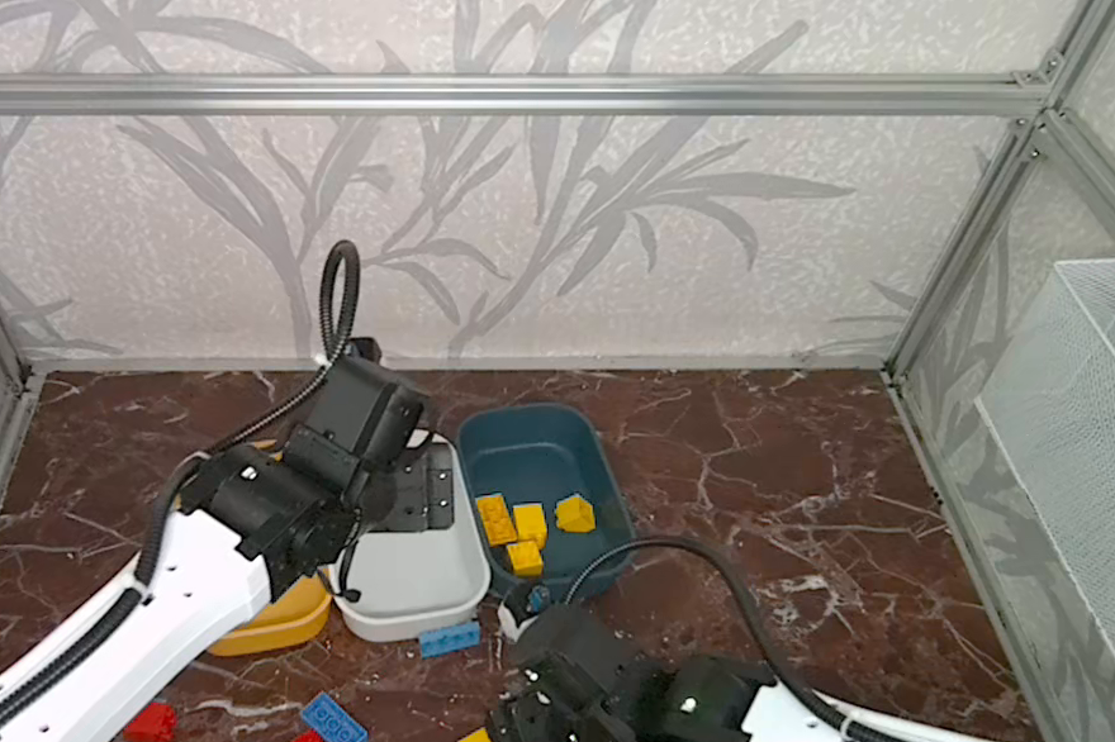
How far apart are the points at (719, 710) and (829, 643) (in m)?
0.48
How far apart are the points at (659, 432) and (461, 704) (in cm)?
44.7
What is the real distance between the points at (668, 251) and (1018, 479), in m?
0.46
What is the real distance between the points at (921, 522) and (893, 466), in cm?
8.5
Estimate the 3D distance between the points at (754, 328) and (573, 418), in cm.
33.1
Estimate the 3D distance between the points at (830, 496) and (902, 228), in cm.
33.5
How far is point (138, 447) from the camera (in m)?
1.15
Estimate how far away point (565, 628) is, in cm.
62.6
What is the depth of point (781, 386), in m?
1.22
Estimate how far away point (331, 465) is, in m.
0.58
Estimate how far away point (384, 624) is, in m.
0.94
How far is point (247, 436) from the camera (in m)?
0.59
